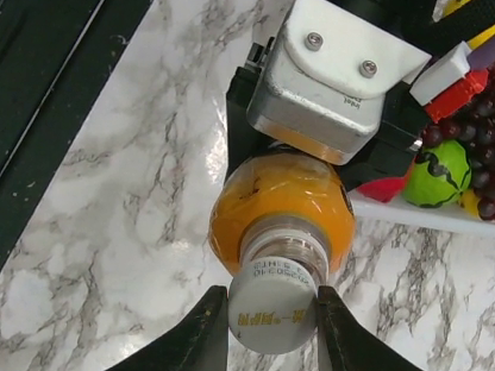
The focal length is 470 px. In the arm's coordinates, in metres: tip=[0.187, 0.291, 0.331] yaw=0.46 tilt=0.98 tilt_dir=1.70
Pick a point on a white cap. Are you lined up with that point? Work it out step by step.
White cap: pixel (273, 293)
Where the gripper would land if lowered vertically: (274, 298)
Offset right in the image ≈ -0.004 m
Offset up in the image ≈ 0.002 m
Image right, in the arm's axes = (cos(yaw), sin(yaw)) = (cos(0.46), sin(0.46)) = (0.896, 0.444)
Image up, in the arm's axes = (-sin(yaw), cos(yaw)) = (-0.444, 0.896)
Move = offset right * image right + offset up * image up = -0.004 * (0.896, 0.444) + 0.002 * (-0.444, 0.896) = (-0.004, 0.000) m
Goal = tip + move = (0.187, 0.291) + (-0.004, 0.000) = (0.183, 0.291) m
Distance to move = sqrt((-0.004)^2 + 0.000^2) = 0.004 m
Lined up (within 0.02 m)? 0.004 < 0.02, so yes
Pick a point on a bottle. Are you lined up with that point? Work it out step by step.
Bottle: pixel (283, 222)
Where the gripper would land if lowered vertically: (274, 298)
Offset right in the image ≈ 0.009 m
Offset up in the image ≈ 0.025 m
Image right, in the arm's axes = (cos(yaw), sin(yaw)) = (cos(0.46), sin(0.46)) = (0.896, 0.444)
Image up, in the arm's axes = (-sin(yaw), cos(yaw)) = (-0.444, 0.896)
Move = offset right * image right + offset up * image up = 0.009 * (0.896, 0.444) + 0.025 * (-0.444, 0.896) = (-0.003, 0.026) m
Goal = tip + move = (0.187, 0.291) + (-0.003, 0.026) = (0.184, 0.317) m
Distance to move = sqrt((-0.003)^2 + 0.026^2) = 0.026 m
Lined up (within 0.02 m)? 0.026 >= 0.02, so no
